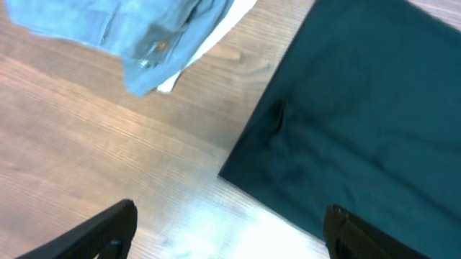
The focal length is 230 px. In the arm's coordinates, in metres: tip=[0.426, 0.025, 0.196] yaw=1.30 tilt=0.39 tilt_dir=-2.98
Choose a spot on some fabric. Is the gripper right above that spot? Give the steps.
Fabric: at (348, 144)
Going straight down, the gripper lands at: (258, 140)
Offset right in the picture ≈ 0.107 m
Offset up in the picture ≈ -0.001 m
Picture right, in the arm's axes = (cos(yaw), sin(yaw)) = (cos(1.30), sin(1.30)) = (0.267, 0.964)
Picture up, in the arm's axes = (-sin(yaw), cos(yaw)) = (-0.964, 0.267)
Move = offset right × picture right + offset up × picture up = 0.107 × (0.267, 0.964) + (-0.001) × (-0.964, 0.267) = (0.030, 0.103) m
Goal = tip + move = (0.426, 0.025) + (0.030, 0.103) = (0.456, 0.128) m
Distance to move = √(0.030² + 0.103²) = 0.107 m
Lined up (within 0.02 m)? 0.107 ≥ 0.02, so no
